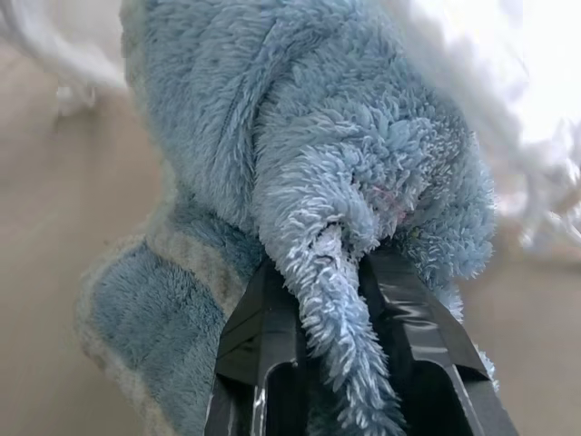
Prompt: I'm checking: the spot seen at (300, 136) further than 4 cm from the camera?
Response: yes

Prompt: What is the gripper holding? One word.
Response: Towel

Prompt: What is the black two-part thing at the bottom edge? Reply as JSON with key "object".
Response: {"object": "gripper"}

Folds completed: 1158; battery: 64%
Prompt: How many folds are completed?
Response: 1158 folds are completed.

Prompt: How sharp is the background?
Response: Blurry and out of focus.

